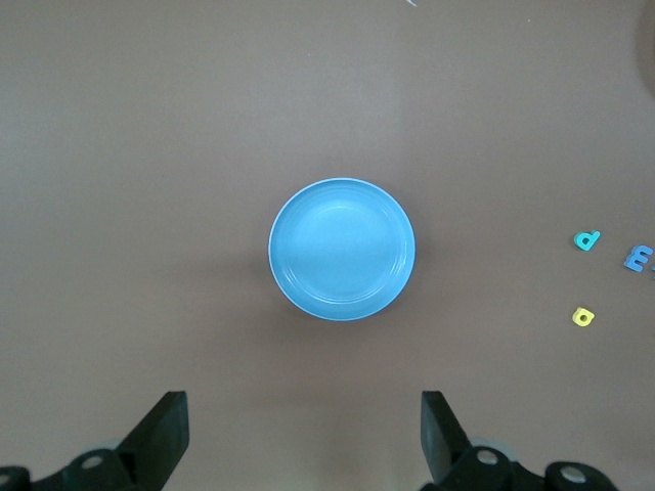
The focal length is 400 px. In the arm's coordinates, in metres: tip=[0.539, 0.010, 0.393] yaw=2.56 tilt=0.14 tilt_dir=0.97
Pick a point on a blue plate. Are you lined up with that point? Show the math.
Blue plate: pixel (342, 235)
Spot straight below the gripper: (323, 230)
Offset right in the image ≈ 0.025 m
Offset up in the image ≈ -0.007 m
Image right, in the arm's axes = (cos(yaw), sin(yaw)) = (cos(2.56), sin(2.56)) = (-0.836, 0.549)
Image up, in the arm's axes = (-sin(yaw), cos(yaw)) = (-0.549, -0.836)
Move = offset right × image right + offset up × image up = 0.025 × (-0.836, 0.549) + (-0.007) × (-0.549, -0.836) = (-0.017, 0.020) m
Goal = tip + move = (0.539, 0.010) + (-0.017, 0.020) = (0.522, 0.030) m
Distance to move = √((-0.017)² + 0.020²) = 0.026 m
Lined up (within 0.02 m)? 0.026 ≥ 0.02, so no
